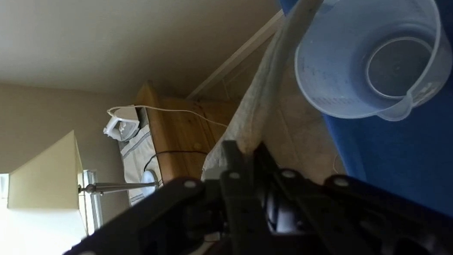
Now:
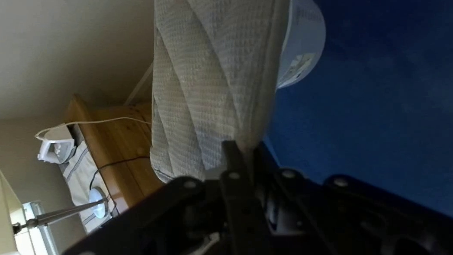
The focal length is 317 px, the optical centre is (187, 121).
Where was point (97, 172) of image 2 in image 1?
[154, 156]
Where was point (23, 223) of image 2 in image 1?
[82, 186]
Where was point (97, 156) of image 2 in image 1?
[158, 141]
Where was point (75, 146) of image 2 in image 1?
[139, 128]
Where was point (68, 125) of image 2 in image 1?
[136, 107]
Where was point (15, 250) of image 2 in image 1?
[76, 208]
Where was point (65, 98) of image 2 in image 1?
[135, 82]
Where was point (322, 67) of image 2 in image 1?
[438, 97]
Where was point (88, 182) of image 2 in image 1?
[143, 164]
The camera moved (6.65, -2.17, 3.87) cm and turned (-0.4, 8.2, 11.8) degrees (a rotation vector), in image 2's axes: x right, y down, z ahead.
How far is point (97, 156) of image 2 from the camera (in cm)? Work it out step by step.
In image 1: (158, 141)
Lens distortion: small
Without the rotation = (158, 141) rotated by (0.4, -8.2, -11.8) degrees = (116, 150)
Parallax in x = 116 − 97 = 19 px
Pixels from centre = 116 − 187 = -71 px
Depth = (focal length × move right − pixels from centre × move ahead) ÷ parallax = (317 × 6.65 − (-71) × 3.87) ÷ 19 = (2108.05 − (-274.77)) ÷ 19 = 2382.82 ÷ 19 = 125.4 cm
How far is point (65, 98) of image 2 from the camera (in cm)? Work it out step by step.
In image 1: (135, 82)
Lens distortion: small
Without the rotation = (135, 82) rotated by (0.4, -8.2, -11.8) degrees = (80, 95)
Parallax in x = 80 − 65 = 15 px
Pixels from centre = 80 − 187 = -107 px
Depth = (focal length × move right − pixels from centre × move ahead) ÷ parallax = (317 × 6.65 − (-107) × 3.87) ÷ 15 = (2108.05 − (-414.09)) ÷ 15 = 2522.14 ÷ 15 = 168.1 cm
